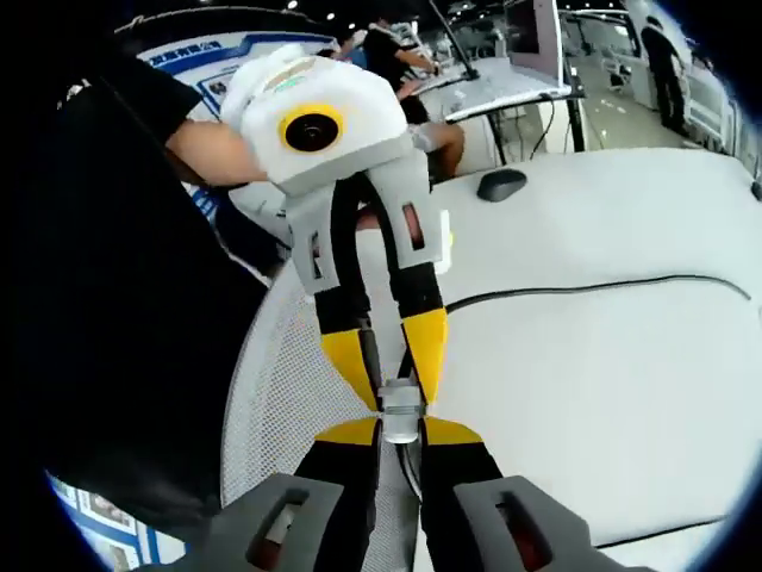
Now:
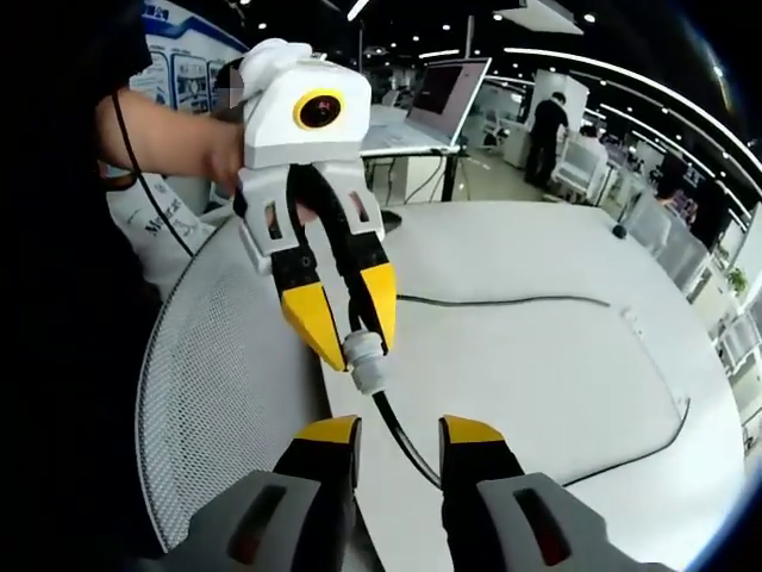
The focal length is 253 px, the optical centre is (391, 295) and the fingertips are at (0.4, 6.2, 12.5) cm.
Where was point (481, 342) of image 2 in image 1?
[602, 336]
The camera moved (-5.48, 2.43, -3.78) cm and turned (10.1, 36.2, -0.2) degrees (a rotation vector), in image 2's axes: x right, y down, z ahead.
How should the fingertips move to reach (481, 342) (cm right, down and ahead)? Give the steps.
Same point in image 1: (602, 336)
Lens distortion: too large to triangulate
Estimated depth ≈ 32.4 cm
Right of the camera ≈ 12.2 cm
Down from the camera ≈ 6.3 cm
From the fingertips = (right, down, depth) − fingertips = (12.2, 6.3, 32.4) − (0.4, 6.2, 12.5) = (11.8, 0.1, 19.9) cm
Would closing now pinch that exact spot? no
